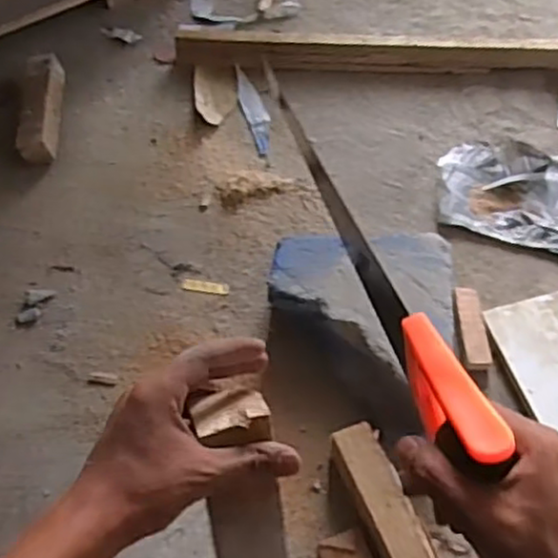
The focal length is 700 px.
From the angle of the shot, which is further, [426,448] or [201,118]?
[201,118]

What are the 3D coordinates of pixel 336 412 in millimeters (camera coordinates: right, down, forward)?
(62, 145, 756)

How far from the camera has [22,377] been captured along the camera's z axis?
79.9 cm

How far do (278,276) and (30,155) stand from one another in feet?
1.412

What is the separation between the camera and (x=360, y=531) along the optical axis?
2.230 feet

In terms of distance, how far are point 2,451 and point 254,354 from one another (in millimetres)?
441

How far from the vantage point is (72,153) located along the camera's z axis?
3.295 feet

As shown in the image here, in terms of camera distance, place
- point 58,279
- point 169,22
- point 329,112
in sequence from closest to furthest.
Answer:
point 58,279 < point 329,112 < point 169,22

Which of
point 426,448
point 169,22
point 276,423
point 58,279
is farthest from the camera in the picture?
point 169,22

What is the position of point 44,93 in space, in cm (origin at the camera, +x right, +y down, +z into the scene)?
(-33.6, -26.7, 99.9)

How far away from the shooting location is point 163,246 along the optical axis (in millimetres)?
901

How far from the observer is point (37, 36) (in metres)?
1.143

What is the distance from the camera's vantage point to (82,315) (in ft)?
2.779

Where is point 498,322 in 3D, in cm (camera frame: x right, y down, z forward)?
(25.2, 5.0, 80.2)

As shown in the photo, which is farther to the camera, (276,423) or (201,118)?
(201,118)

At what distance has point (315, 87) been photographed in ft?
3.423

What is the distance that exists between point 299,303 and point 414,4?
0.662m

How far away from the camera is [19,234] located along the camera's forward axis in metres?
0.907

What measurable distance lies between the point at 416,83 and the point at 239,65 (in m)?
0.270

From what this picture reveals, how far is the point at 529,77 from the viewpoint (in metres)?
1.053

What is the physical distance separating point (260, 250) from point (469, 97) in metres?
0.409

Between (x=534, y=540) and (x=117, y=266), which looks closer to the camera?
(x=534, y=540)

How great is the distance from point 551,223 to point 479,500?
2.073 ft
